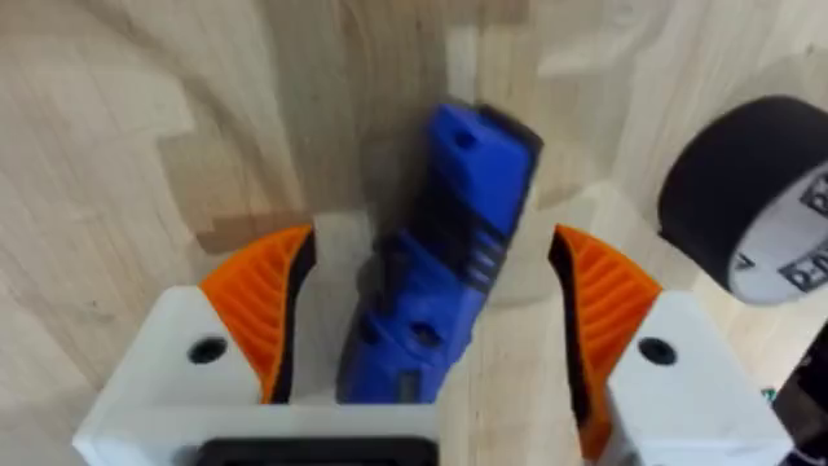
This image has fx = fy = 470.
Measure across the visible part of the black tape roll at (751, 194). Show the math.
True size ≈ 9.0 cm
Edges: (742, 104), (742, 300)
Apparent size = 300 - 104 = 196 px
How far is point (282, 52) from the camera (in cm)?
15.6
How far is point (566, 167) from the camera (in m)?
0.212
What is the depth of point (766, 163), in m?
0.189
